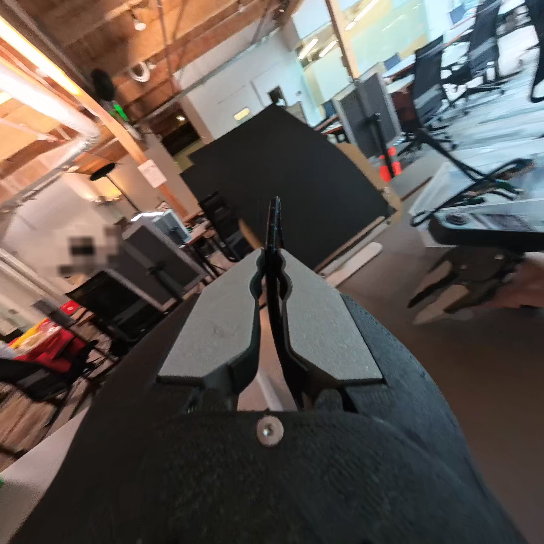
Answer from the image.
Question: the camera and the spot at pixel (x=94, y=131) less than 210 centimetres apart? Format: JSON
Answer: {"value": false}

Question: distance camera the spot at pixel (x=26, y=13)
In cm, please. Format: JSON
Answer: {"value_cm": 249.6}

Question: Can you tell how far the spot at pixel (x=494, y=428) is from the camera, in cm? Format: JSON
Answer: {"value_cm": 25.4}

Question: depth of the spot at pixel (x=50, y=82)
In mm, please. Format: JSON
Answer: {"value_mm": 3082}

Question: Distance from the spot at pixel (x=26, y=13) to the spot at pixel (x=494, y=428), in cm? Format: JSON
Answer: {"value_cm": 475.6}

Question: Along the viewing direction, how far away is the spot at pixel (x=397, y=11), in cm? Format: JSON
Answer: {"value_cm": 466.9}

